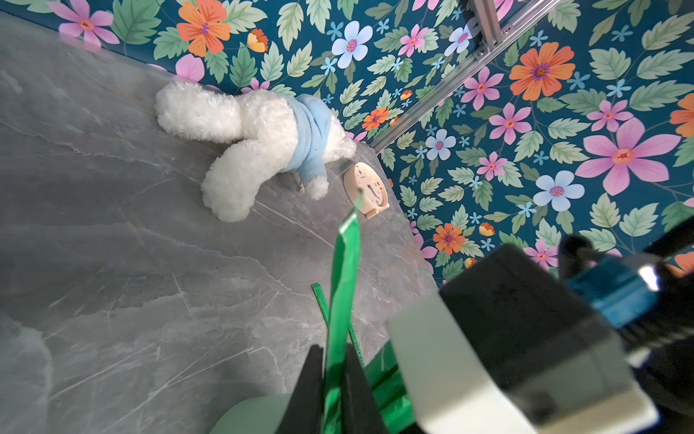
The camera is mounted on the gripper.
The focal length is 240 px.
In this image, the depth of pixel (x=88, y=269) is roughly 21.5 cm.
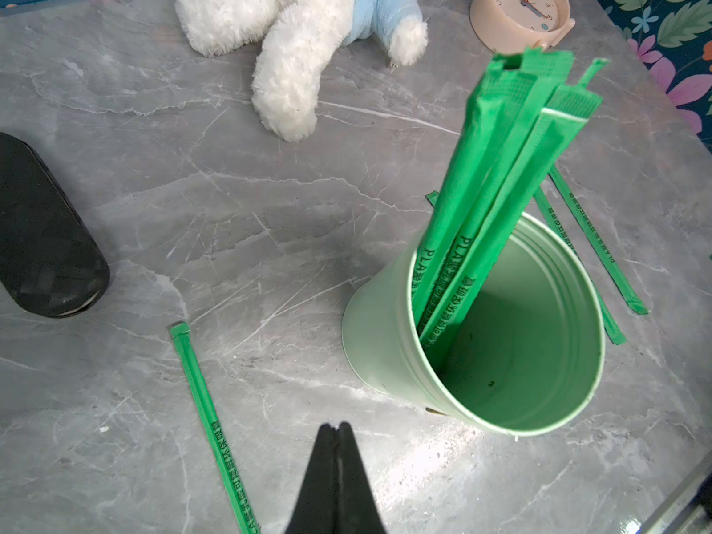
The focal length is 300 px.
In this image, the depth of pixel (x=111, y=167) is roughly 27.1 cm.
